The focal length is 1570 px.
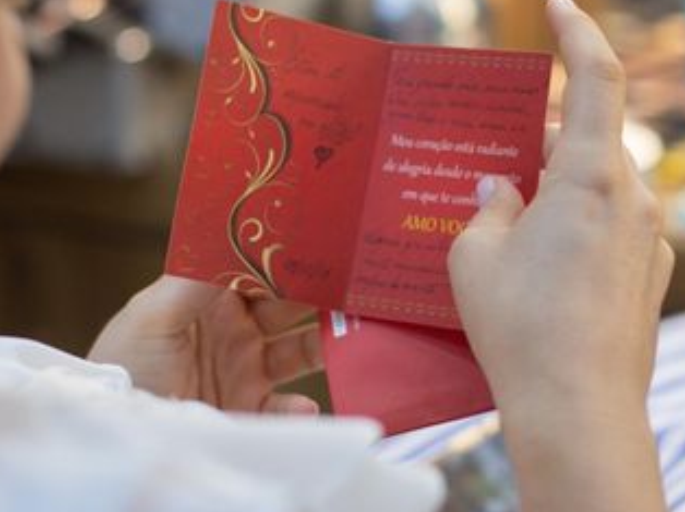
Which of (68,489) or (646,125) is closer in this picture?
(68,489)

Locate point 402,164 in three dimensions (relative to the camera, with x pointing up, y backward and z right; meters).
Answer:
(0.05, -0.81, 0.03)

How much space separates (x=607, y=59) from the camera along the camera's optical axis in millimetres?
744

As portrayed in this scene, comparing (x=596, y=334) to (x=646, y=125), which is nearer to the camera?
(x=596, y=334)

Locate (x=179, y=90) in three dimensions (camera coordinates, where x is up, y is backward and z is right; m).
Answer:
(0.19, -1.77, -0.18)

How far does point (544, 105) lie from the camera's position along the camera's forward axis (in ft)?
2.55

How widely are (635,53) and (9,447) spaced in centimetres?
175

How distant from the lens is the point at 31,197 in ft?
6.01

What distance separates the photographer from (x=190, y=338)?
2.96ft

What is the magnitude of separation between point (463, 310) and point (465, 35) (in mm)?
1125

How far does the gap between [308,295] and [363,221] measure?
5cm

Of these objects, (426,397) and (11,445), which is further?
(426,397)

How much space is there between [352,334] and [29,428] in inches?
12.1

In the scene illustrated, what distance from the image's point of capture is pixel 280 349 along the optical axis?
0.92 m

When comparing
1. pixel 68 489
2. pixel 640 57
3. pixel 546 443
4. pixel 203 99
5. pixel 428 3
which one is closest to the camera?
pixel 68 489

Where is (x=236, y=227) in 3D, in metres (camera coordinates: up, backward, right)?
(0.02, -0.83, -0.06)

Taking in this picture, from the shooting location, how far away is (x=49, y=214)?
71.8 inches

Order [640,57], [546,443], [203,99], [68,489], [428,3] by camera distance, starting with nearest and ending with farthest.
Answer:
[68,489] → [546,443] → [203,99] → [428,3] → [640,57]

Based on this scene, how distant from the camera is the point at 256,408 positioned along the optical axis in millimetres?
925

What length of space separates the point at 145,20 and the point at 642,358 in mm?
1089

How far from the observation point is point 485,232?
737 millimetres

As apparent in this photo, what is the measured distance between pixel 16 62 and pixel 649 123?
133cm

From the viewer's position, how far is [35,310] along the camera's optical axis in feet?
6.10
